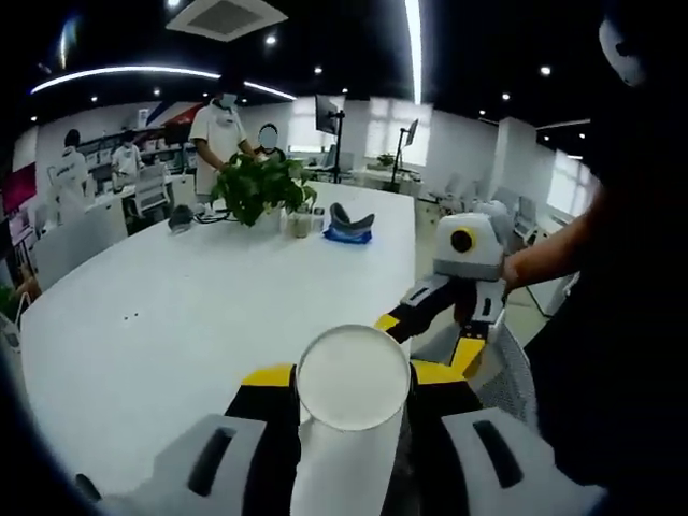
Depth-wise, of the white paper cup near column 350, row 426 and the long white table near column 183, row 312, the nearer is the white paper cup.
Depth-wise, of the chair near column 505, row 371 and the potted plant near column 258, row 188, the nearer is the chair.
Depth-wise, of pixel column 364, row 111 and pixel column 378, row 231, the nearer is pixel column 378, row 231.
